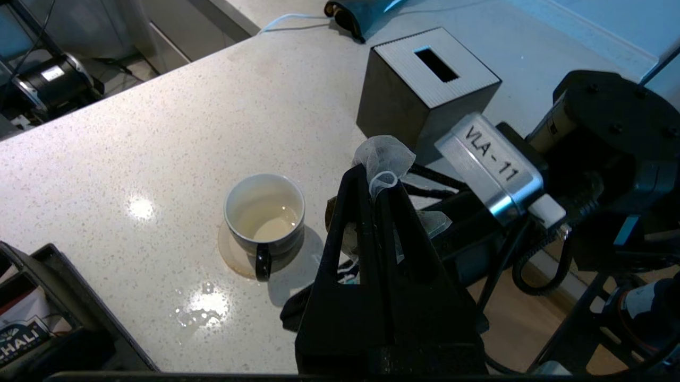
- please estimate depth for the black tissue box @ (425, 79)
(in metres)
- It's 0.439 metres away.
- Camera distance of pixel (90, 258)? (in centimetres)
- Maybe 42.8 centimetres.
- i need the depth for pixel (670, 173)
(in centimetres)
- Close to 16.6 centimetres.
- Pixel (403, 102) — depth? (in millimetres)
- 449 millimetres or so.
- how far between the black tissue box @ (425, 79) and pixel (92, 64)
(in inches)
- They're about 60.4 inches apart.
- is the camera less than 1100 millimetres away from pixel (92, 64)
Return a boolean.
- False
